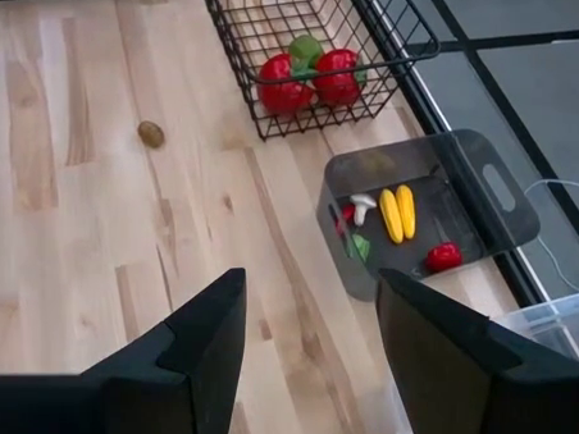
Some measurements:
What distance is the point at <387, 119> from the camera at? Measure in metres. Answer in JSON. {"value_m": 0.553}
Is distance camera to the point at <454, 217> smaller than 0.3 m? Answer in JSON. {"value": false}
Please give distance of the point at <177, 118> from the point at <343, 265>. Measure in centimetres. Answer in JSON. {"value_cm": 26.6}
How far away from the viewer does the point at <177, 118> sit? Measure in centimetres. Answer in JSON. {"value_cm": 50.3}
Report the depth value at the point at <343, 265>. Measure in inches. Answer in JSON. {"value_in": 16.6}
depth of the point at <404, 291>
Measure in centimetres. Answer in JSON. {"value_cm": 9.0}
